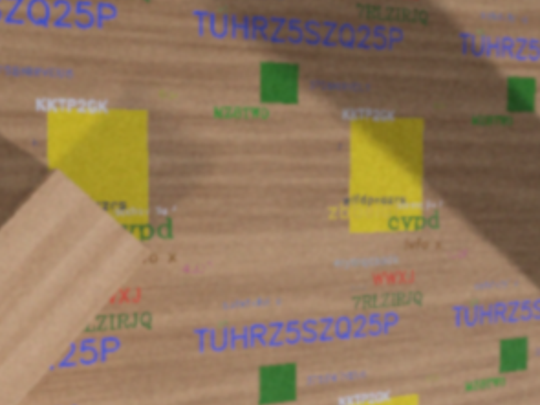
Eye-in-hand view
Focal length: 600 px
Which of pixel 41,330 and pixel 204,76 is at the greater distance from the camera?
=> Pixel 204,76.
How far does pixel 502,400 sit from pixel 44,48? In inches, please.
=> 13.3 in.
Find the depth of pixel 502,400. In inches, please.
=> 15.4 in.
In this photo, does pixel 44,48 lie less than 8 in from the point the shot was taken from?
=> No.
